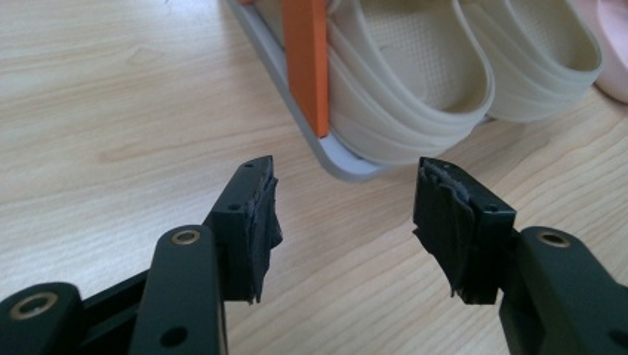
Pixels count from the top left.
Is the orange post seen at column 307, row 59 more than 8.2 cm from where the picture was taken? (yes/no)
yes
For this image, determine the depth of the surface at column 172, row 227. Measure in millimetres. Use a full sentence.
The surface at column 172, row 227 appears at a camera distance of 157 mm.
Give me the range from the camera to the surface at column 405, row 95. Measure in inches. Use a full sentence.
Relative to the camera, the surface at column 405, row 95 sits at a depth of 5.9 in.
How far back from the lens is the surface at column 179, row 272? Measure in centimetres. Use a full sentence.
From the viewpoint of this photo, the surface at column 179, row 272 is 6.0 cm away.
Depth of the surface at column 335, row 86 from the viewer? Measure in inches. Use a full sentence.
From where the picture was taken, the surface at column 335, row 86 is about 6.7 in away.
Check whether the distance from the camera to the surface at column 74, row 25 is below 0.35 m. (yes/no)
yes
